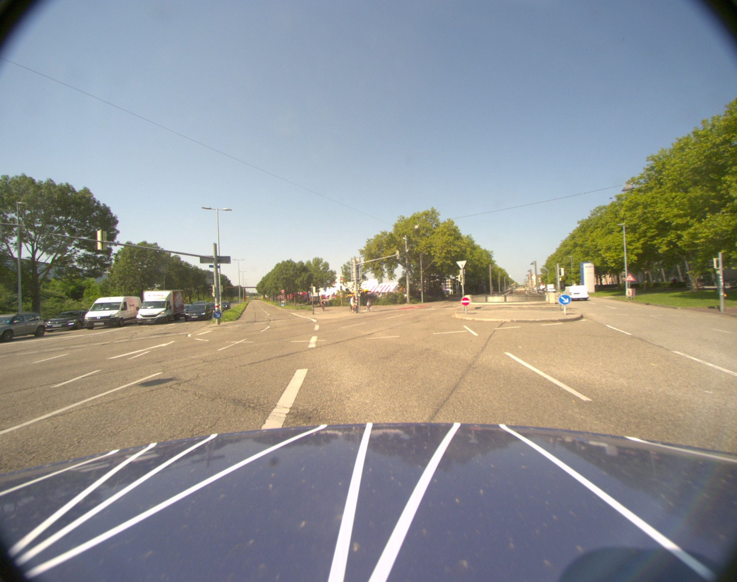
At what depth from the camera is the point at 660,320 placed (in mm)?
13764

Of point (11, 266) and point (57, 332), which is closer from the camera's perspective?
point (57, 332)

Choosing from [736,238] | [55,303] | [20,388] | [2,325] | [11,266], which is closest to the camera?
[20,388]

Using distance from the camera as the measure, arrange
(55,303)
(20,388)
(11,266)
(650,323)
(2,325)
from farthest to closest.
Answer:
1. (55,303)
2. (11,266)
3. (2,325)
4. (650,323)
5. (20,388)

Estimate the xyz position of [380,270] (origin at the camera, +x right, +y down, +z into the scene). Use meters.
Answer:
(1.90, -4.08, 45.25)

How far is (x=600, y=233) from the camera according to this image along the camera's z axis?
42207 millimetres

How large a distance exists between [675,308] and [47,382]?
31.9 metres

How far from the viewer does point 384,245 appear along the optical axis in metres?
43.0

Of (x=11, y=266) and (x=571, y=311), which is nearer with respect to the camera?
(x=571, y=311)

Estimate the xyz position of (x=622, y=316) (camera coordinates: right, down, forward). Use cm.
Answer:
(1543, 137, 1579)

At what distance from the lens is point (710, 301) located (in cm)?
2073

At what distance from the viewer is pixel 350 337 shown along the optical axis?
11.2 metres

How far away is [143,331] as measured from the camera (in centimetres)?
1828

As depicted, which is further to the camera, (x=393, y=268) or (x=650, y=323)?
(x=393, y=268)

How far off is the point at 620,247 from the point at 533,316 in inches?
1075

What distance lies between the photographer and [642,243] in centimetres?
3181

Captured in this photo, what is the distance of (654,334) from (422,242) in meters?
36.5

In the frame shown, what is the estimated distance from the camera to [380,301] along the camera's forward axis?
43625 mm

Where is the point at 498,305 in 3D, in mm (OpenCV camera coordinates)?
(12740, 1123, 25562)

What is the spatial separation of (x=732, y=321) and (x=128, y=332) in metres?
34.8

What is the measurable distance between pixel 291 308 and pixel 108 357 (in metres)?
33.4

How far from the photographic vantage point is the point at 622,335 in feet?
32.5

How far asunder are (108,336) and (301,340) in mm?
13868
